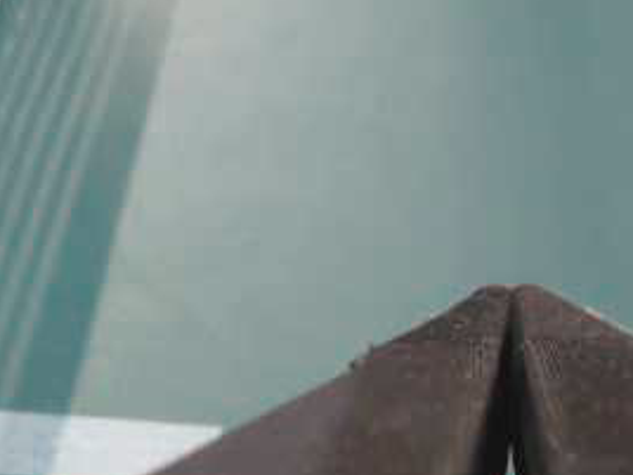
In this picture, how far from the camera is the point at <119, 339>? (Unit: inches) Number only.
14.3

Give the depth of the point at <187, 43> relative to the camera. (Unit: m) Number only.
0.450

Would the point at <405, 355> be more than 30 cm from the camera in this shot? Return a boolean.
False

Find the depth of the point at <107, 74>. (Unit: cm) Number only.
43.8

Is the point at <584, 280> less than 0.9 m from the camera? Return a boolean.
True

